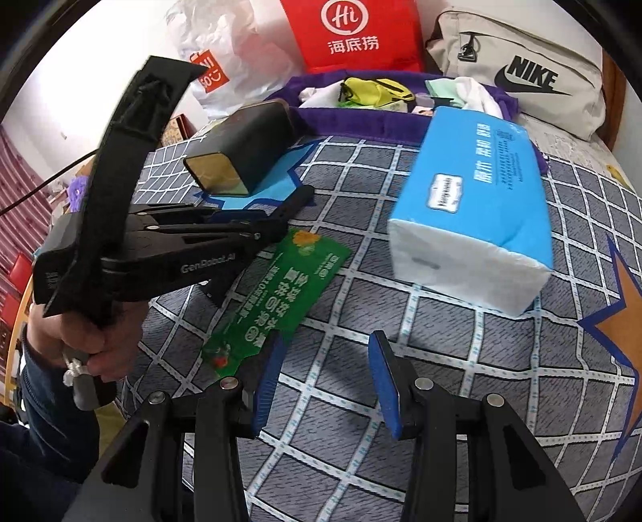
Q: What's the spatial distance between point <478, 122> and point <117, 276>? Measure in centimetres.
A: 23.8 centimetres
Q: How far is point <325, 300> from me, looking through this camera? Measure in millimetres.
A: 156 millimetres
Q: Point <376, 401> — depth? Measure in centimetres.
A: 12.0 centimetres
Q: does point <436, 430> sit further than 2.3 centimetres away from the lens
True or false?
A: true
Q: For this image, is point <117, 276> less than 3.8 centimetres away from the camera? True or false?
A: false
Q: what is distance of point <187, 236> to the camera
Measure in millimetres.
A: 107 millimetres
